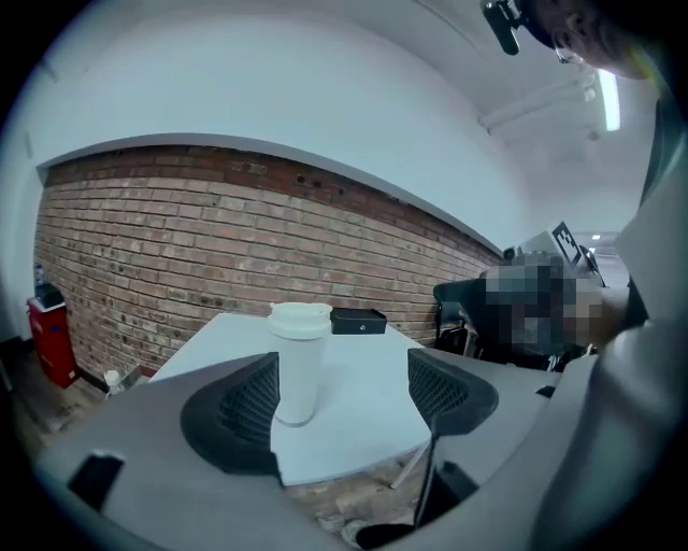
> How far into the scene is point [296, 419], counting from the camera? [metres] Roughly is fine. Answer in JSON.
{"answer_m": 0.19}
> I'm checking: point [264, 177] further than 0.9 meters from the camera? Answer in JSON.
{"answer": false}
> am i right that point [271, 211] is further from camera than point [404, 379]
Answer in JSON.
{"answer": true}
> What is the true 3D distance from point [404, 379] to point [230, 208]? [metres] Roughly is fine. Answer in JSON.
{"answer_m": 0.84}
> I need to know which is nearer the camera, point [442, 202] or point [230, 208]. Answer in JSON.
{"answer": "point [230, 208]"}
